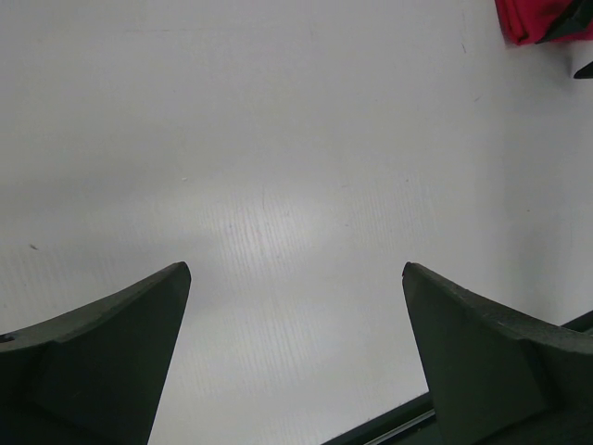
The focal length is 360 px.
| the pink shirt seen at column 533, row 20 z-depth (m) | 0.49 |
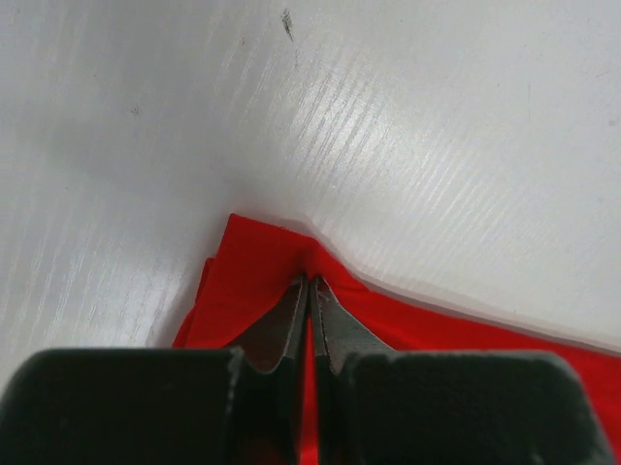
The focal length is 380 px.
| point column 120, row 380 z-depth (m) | 0.03 |
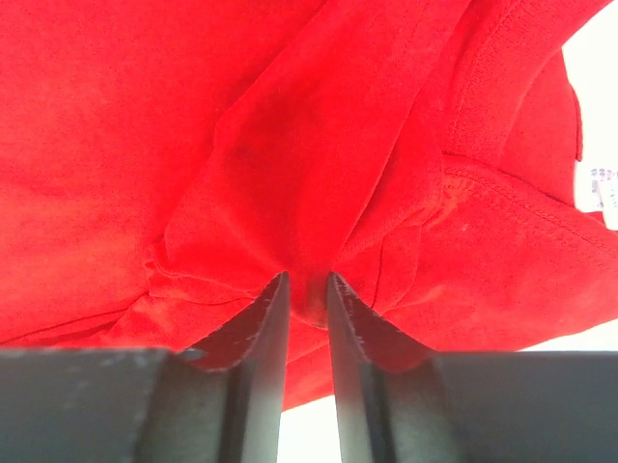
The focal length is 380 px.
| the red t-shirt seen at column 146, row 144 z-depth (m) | 0.18 |
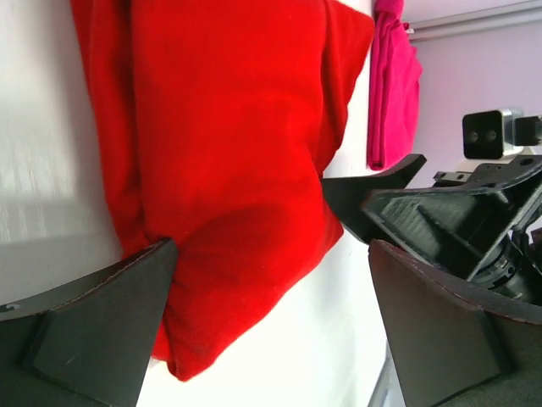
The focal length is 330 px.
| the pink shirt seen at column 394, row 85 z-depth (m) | 0.49 |
